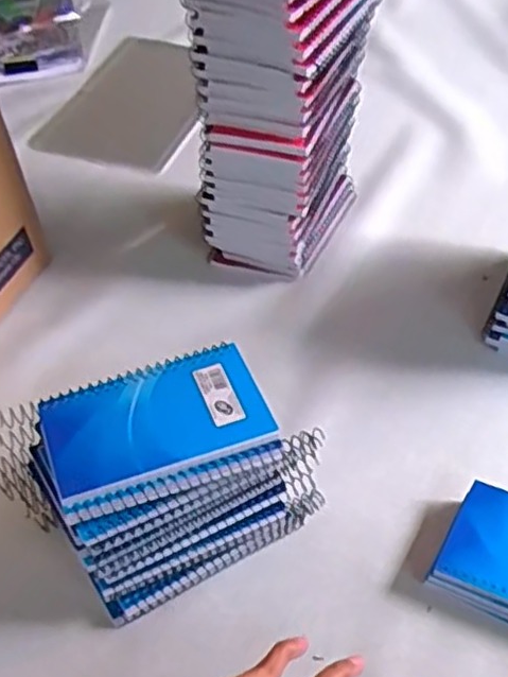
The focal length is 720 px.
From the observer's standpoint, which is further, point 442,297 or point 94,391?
point 442,297

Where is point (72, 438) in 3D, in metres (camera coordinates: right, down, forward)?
(-0.108, 0.061, 0.424)

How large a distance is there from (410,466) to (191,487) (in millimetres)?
203

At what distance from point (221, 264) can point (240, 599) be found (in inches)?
14.03

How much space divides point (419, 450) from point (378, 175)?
354mm

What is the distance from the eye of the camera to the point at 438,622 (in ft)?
1.44

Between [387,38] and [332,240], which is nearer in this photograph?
[332,240]

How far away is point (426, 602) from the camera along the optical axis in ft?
1.47

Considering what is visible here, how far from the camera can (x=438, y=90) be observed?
919mm

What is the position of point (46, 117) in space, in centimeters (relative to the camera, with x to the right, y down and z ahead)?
(-25.0, -25.3, 94.5)

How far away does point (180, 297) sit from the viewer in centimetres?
69.4

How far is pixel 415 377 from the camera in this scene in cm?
60.2

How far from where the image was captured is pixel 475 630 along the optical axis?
431 mm

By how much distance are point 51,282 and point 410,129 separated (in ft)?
1.41

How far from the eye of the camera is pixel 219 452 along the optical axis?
41.2 centimetres

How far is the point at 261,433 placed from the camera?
415 millimetres

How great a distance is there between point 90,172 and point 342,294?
32.4 centimetres

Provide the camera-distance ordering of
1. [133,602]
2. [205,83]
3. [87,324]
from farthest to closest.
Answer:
[87,324], [205,83], [133,602]

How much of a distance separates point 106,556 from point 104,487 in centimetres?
4.5

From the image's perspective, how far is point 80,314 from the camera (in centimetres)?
68.8

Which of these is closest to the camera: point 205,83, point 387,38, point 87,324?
point 205,83

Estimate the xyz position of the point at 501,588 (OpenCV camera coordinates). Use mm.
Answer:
(158, 159, 434)

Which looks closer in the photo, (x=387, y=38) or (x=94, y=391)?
(x=94, y=391)
